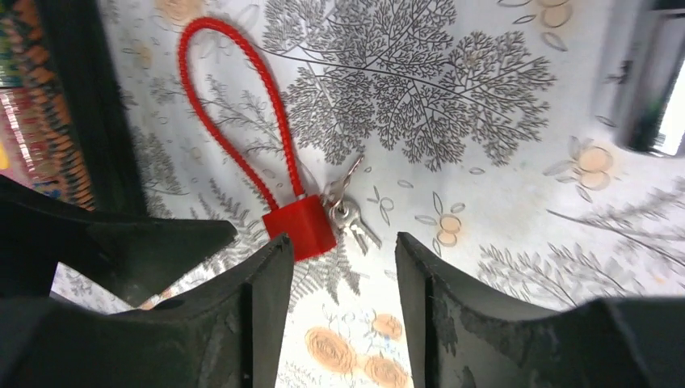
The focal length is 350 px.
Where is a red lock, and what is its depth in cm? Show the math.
Pixel: (298, 220)
Opposite edges: (289, 204), (311, 256)
Size in pixels = sqrt((311 - 289)^2 + (256 - 204)^2) = 56 px
True size ≈ 2.9 cm
Distance from the camera = focal length * true size / size in pixels = 350 * 2.9 / 56 = 18.1 cm
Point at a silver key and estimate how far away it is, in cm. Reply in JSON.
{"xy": [346, 214], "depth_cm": 18.8}
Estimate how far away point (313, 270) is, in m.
0.216
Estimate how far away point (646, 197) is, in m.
0.123
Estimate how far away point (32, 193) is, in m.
0.173
